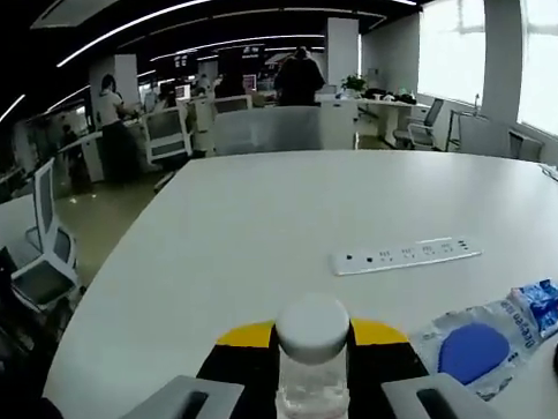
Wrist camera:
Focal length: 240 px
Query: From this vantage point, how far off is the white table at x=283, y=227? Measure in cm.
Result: 46.4 cm
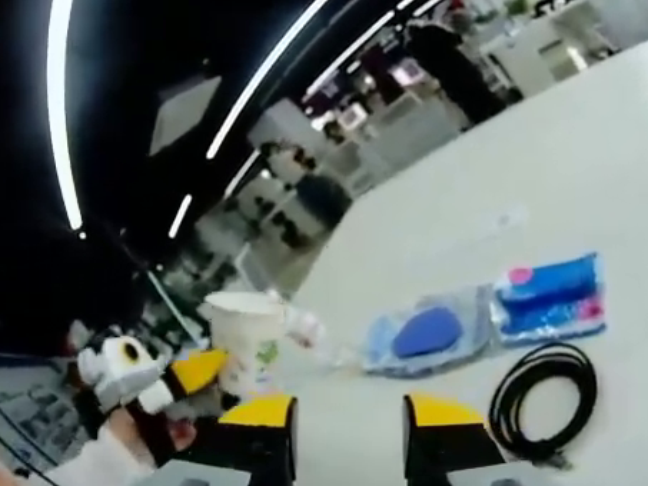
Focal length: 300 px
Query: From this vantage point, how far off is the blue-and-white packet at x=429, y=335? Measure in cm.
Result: 37.9 cm
